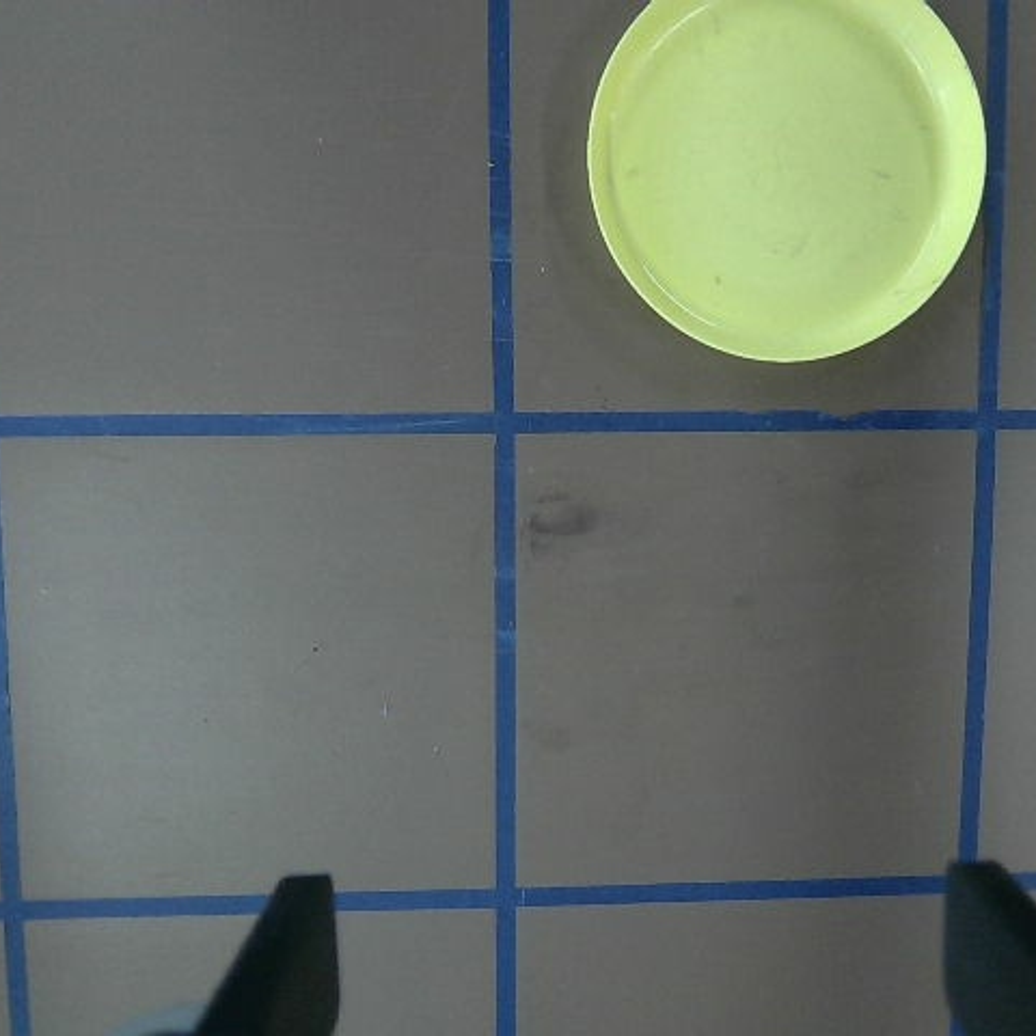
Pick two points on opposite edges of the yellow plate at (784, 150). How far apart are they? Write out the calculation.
Real span ≈ 18.4 cm
Edge pixels: (590, 180), (983, 180)
Span in pixels = 983 - 590 = 393 px
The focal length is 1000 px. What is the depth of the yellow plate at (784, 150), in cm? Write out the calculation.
Distance = focal length × real span / span in pixels = 1000 × 18.4 / 393 = 46.8 cm
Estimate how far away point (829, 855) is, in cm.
51.5
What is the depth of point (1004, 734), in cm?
51.3
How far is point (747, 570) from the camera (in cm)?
49.7
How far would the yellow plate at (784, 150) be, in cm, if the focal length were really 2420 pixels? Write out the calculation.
Distance = focal length × real span / span in pixels = 2420 × 18.4 / 393 = 113.3 cm
